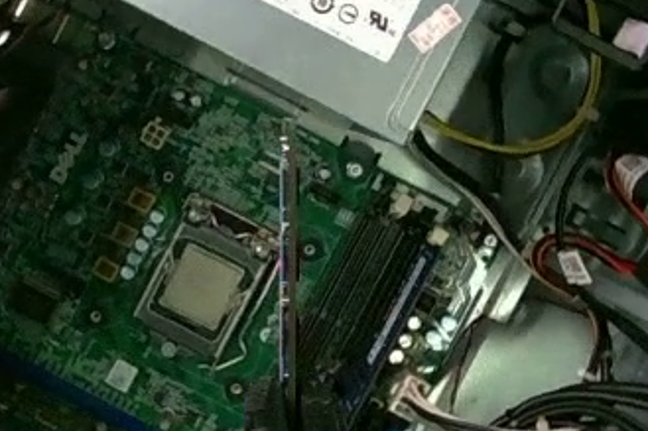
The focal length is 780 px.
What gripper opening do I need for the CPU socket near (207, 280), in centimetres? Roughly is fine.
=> Close to 5 cm.
